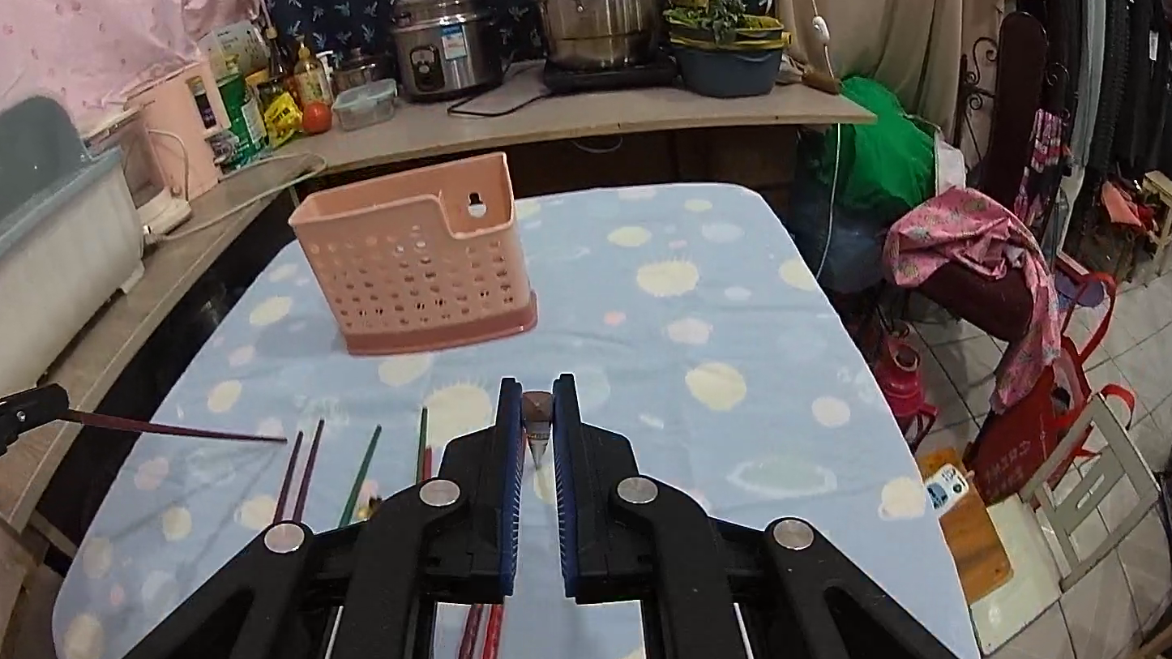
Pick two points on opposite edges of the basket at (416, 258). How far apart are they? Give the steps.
True size ≈ 16.0 cm
Edge pixels: (394, 173), (431, 349)
Size in pixels = √((431 - 394)² + (349 - 173)²) = 180 px
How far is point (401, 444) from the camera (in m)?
0.356
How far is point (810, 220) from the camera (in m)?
1.033
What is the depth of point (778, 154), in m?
0.929
